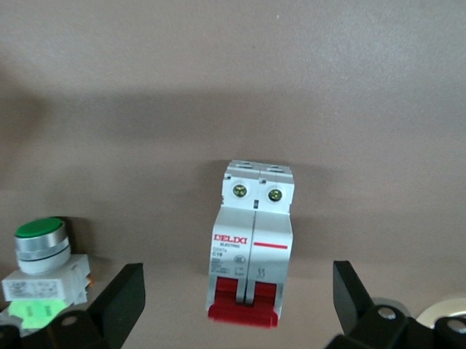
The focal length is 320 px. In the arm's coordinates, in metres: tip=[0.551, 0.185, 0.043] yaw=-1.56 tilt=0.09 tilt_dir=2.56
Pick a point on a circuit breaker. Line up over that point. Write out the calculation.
Circuit breaker: at (251, 252)
Spot straight below the gripper: (238, 268)
Offset right in the image: about 0.008 m
Offset up in the image: about 0.017 m
Image right, in the arm's axes = (cos(yaw), sin(yaw)) = (cos(-1.56), sin(-1.56)) = (0.011, -1.000)
Image up, in the arm's axes = (-sin(yaw), cos(yaw)) = (1.000, 0.011)
Move = offset right * image right + offset up * image up = 0.008 * (0.011, -1.000) + 0.017 * (1.000, 0.011) = (0.017, -0.008) m
Goal = tip + move = (0.551, 0.185) + (0.017, -0.008) = (0.568, 0.177) m
Distance to move = sqrt(0.017^2 + (-0.008)^2) = 0.019 m
Already lined up (within 0.02 m)? 0.019 < 0.02, so yes
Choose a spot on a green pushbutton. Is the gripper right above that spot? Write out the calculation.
Green pushbutton: at (41, 260)
Spot straight below the gripper: (238, 268)
Offset right in the image: about -0.123 m
Offset up in the image: about -0.011 m (measured parallel to the ground, though from here the point appears above the landing spot)
Image right, in the arm's axes = (cos(yaw), sin(yaw)) = (cos(-1.56), sin(-1.56)) = (0.011, -1.000)
Image up, in the arm's axes = (-sin(yaw), cos(yaw)) = (1.000, 0.011)
Move = offset right * image right + offset up * image up = -0.123 * (0.011, -1.000) + (-0.011) * (1.000, 0.011) = (-0.012, 0.123) m
Goal = tip + move = (0.551, 0.185) + (-0.012, 0.123) = (0.539, 0.308) m
Distance to move = sqrt((-0.012)^2 + 0.123^2) = 0.124 m
Lined up (within 0.02 m)? 0.124 >= 0.02, so no
